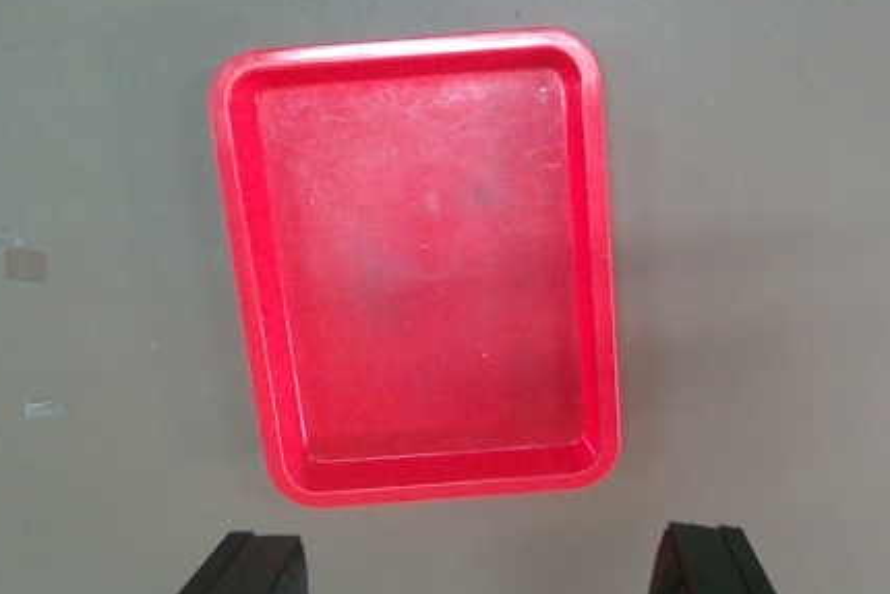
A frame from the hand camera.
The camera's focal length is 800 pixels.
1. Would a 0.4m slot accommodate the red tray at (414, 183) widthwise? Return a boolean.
True
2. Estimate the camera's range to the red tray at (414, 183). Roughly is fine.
0.58m
